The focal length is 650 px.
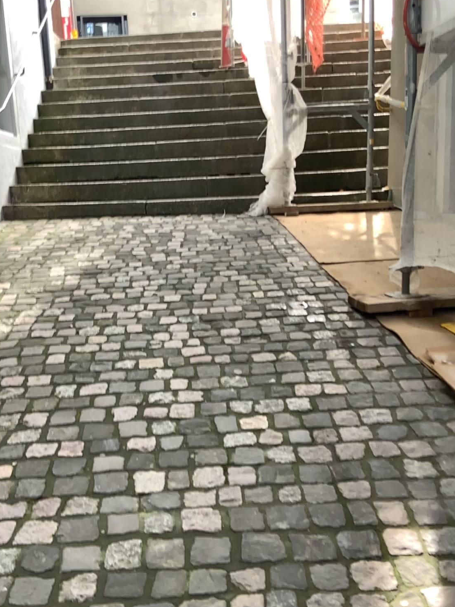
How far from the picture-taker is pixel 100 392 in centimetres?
238

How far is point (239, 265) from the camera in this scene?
392cm

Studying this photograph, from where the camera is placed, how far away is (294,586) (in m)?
1.42

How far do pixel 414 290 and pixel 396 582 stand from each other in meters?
1.91

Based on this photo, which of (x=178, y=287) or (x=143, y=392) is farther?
(x=178, y=287)

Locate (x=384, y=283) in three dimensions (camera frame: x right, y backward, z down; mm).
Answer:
(798, -3348, -97)

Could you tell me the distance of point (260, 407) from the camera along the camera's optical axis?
2226 mm

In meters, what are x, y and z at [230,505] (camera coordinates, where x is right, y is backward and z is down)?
(0.01, -1.72, 0.54)

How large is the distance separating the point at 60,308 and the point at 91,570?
194cm

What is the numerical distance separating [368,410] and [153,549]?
93 cm

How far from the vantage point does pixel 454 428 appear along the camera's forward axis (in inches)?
80.7

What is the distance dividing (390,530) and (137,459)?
2.49 ft

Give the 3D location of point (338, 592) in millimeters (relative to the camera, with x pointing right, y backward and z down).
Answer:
(240, -1402, 628)

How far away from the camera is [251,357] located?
2610 millimetres

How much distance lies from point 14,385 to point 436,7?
216 centimetres

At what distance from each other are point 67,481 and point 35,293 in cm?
185

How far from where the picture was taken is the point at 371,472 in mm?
1842

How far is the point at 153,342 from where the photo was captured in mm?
2800

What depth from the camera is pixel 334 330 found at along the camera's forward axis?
2.86 meters
